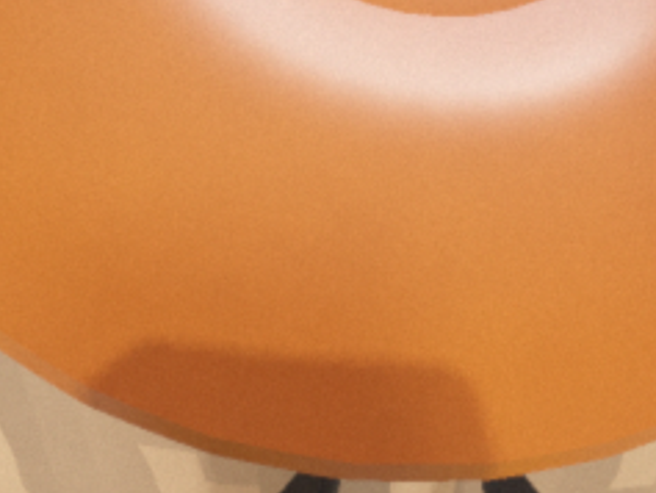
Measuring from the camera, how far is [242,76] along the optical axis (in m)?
0.09

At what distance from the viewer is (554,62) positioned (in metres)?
0.09

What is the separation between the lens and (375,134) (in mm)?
87

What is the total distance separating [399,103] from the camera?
0.09m

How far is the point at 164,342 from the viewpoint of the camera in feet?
0.21

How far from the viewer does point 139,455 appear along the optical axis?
0.13 meters

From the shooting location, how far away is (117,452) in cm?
13.4

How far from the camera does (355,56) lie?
89 mm
